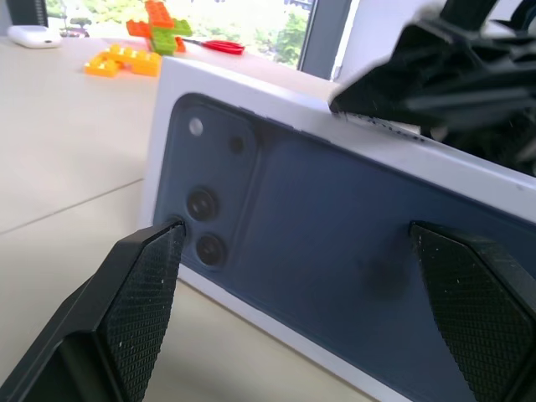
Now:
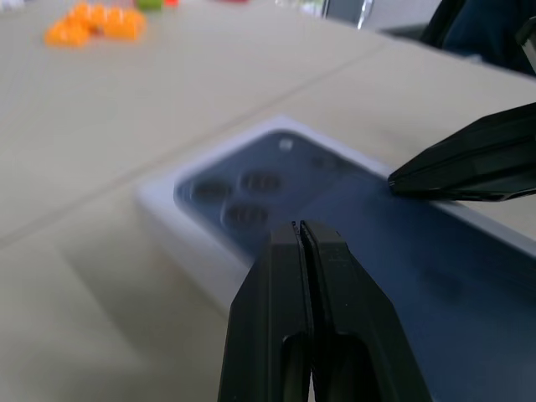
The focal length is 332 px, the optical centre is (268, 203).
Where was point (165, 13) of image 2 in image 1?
[176, 57]
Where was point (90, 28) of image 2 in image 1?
[121, 63]
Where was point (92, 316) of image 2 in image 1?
hidden
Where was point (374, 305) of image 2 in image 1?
on the gripper
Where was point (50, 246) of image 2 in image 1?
[128, 198]
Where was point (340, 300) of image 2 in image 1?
on the gripper
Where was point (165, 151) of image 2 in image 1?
hidden
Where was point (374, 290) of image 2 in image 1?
on the gripper
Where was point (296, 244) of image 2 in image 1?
on the gripper
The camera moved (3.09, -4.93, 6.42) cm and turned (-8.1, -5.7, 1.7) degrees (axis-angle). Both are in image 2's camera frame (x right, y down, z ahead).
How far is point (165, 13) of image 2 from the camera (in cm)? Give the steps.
Match in image 1: (176, 57)
Lens distortion: small
With the camera's turn undone = (176, 57) rotated by (8.1, 5.7, -1.7) degrees = (200, 4)
Parallax in x = 200 - 165 = 35 px
Pixels from centre = 200 - 268 = -68 px
Depth = (focal length × move right - pixels from centre × move ahead) / parallax = (332 × 3.09 - (-68) × 6.42) / 35 = (1025.88 - (-436.56)) / 35 = 1462.44 / 35 = 41.8 cm
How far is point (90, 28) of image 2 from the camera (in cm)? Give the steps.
Match in image 1: (121, 63)
Lens distortion: small
With the camera's turn undone = (121, 63) rotated by (8.1, 5.7, -1.7) degrees = (145, 15)
Parallax in x = 145 - 90 = 55 px
Pixels from centre = 145 - 268 = -123 px
Depth = (focal length × move right - pixels from centre × move ahead) / parallax = (332 × 3.09 - (-123) × 6.42) / 55 = (1025.88 - (-789.66)) / 55 = 1815.54 / 55 = 33.0 cm
